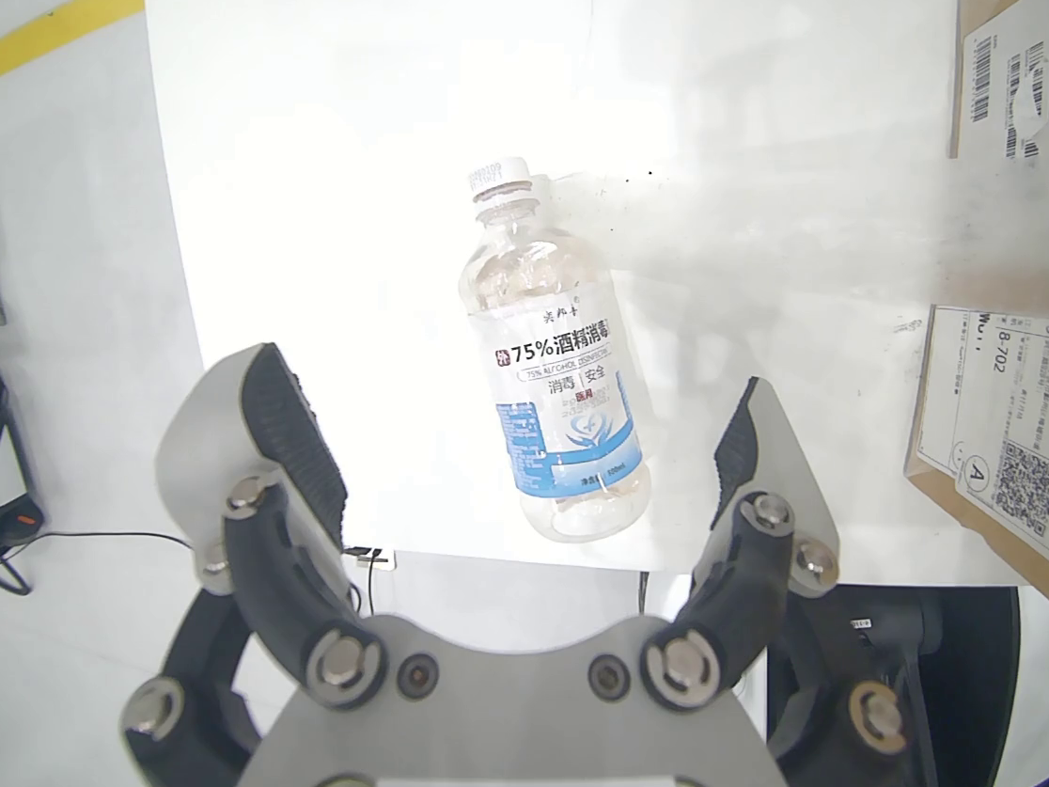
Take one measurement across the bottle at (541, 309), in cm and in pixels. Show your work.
Real span ≈ 17.6 cm
Endpoints: (499, 161), (607, 535)
Apparent span = √((607 − 499)² + (535 − 161)²) = 389 px
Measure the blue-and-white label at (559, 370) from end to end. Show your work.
Real span ≈ 8.9 cm
Endpoints: (540, 298), (592, 491)
Apparent span = √((592 − 540)² + (491 − 298)²) = 200 px
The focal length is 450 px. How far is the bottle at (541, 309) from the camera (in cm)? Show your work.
Depth = focal length × real span ÷ apparent span = 450 × 17.6 ÷ 389 = 20.4 cm
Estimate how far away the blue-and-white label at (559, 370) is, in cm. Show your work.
Depth = focal length × real span ÷ apparent span = 450 × 8.9 ÷ 200 = 20.0 cm
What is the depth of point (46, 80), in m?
1.00
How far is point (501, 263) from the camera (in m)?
0.19
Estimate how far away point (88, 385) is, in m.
1.17
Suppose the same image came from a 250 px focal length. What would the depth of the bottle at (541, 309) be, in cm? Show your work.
Depth = focal length × real span ÷ apparent span = 250 × 17.6 ÷ 389 = 11.3 cm
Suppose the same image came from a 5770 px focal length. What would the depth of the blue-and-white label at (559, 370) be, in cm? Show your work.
Depth = focal length × real span ÷ apparent span = 5770 × 8.9 ÷ 200 = 256.8 cm
